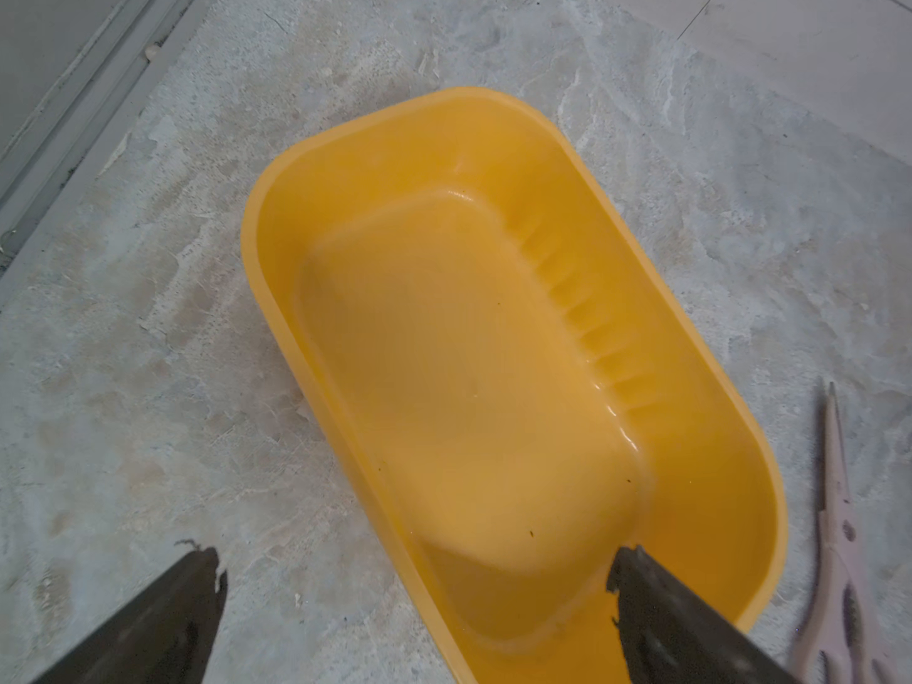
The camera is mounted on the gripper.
(1) In 3D, how far are the fingertips from the yellow storage box at <485, 336>?
Solution: 0.154m.
